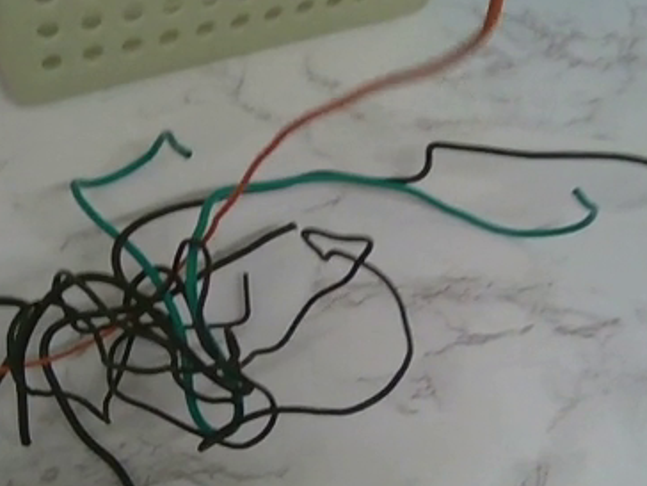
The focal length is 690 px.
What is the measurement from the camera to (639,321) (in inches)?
11.01

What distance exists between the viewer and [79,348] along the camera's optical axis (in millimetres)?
220

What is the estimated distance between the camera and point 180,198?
0.845ft

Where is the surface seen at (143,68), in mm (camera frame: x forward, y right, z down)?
(272, -70, -67)

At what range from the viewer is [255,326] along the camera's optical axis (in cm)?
23.9

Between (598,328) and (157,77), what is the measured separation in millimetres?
201

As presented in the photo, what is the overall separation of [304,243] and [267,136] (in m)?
0.05

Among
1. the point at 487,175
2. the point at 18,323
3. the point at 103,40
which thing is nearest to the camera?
the point at 18,323

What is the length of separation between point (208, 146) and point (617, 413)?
7.26 inches

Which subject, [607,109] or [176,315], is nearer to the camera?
[176,315]

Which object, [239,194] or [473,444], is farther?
[239,194]

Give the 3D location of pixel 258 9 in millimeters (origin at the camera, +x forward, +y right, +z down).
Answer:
(274, -25, -89)

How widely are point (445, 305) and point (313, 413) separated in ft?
0.22

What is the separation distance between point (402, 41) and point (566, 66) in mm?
83

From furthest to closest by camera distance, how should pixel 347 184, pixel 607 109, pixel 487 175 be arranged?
pixel 607 109, pixel 487 175, pixel 347 184

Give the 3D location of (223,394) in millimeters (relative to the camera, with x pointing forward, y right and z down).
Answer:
(224, -33, 50)

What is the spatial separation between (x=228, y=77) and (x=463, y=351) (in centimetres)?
14.6

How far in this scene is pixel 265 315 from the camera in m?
0.24

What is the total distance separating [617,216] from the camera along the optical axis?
0.31 meters

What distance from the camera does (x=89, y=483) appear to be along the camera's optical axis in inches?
7.88

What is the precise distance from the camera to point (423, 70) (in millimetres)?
321

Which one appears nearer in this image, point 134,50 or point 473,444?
point 473,444

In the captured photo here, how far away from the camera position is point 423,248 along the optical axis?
27.3cm
